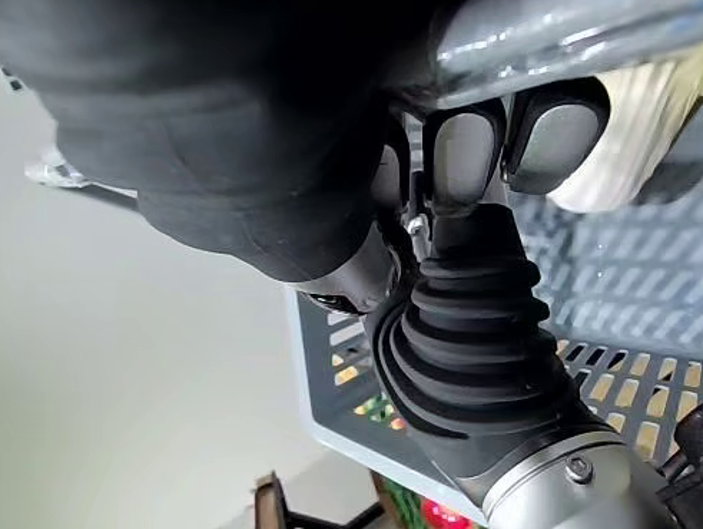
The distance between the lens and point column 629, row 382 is 28.5 centimeters.
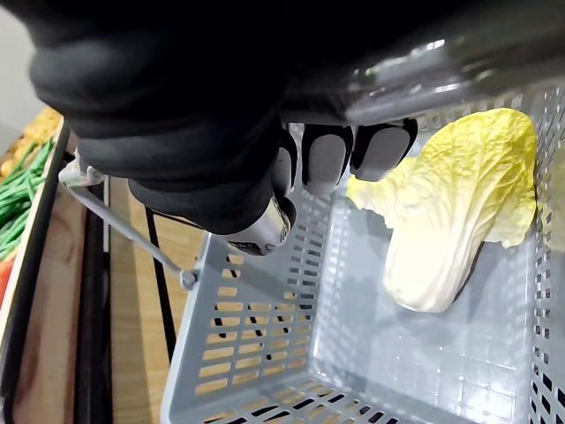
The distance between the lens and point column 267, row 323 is 28.4 centimeters.
